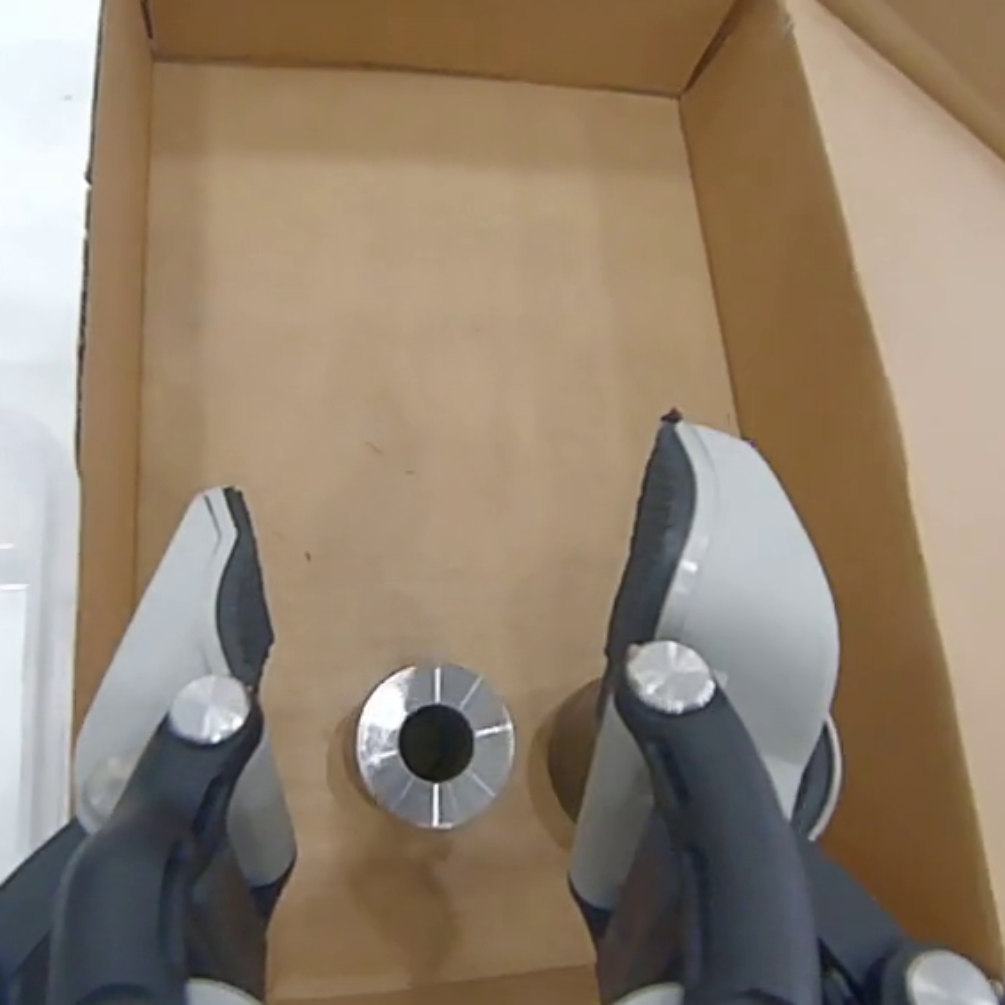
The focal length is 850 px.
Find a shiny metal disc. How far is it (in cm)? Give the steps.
Pixel: (435, 739)
Endpoints: (435, 663), (435, 830)
Apparent size = 830 - 663 = 167 px
True size ≈ 3.8 cm
Depth = focal length · true size / apparent size = 850 · 3.8 / 167 = 19.3 cm
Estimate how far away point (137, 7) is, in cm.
26.6
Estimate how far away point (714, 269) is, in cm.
31.4
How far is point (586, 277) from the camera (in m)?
0.305
